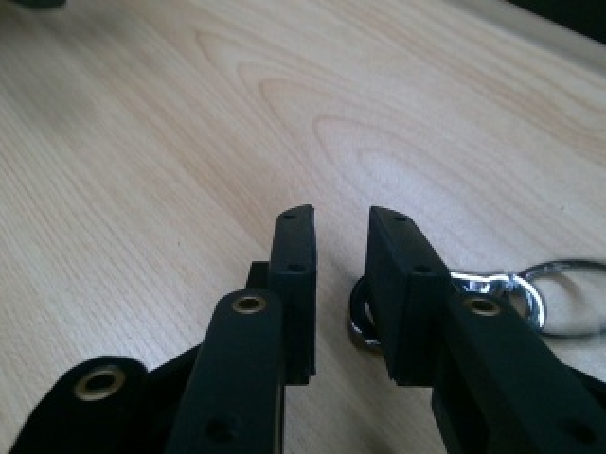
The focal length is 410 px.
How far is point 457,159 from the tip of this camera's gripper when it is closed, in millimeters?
52

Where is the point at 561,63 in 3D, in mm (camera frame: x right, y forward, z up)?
(92, 144, 58)

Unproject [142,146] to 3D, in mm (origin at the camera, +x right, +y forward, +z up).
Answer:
(-59, 152, 30)

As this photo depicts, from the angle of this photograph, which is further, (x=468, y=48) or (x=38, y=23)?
(x=38, y=23)

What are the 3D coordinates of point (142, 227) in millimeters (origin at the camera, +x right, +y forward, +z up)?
(-53, 136, 0)

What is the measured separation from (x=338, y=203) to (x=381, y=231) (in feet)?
0.145

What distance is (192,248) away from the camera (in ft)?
0.424

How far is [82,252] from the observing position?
0.440 feet

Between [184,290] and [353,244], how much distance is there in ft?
0.171

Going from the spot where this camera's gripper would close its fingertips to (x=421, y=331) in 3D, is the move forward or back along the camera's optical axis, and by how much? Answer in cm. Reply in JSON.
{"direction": "back", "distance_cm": 3.9}

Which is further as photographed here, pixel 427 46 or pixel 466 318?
pixel 427 46

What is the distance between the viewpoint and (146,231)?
0.135 metres

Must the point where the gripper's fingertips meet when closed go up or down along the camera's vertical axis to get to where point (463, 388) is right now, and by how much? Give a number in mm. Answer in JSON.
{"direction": "down", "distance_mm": 19}

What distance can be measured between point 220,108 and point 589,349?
138 mm

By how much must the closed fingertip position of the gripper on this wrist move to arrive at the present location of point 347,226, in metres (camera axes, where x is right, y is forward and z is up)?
(0.004, 0.013, 0.007)

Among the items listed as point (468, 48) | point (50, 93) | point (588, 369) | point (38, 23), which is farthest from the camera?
point (38, 23)

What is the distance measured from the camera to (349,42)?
0.534 feet

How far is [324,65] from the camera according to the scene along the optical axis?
159mm

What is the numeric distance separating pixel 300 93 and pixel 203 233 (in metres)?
0.064

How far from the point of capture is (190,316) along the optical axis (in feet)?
0.391

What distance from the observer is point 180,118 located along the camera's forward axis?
15.6cm

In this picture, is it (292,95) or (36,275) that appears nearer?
(36,275)

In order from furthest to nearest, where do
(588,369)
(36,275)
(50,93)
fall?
(50,93) → (36,275) → (588,369)

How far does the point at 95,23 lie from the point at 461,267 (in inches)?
7.60

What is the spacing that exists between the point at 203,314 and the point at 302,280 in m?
0.058

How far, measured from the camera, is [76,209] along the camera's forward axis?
0.143 m

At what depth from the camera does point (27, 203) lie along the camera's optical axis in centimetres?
14.7
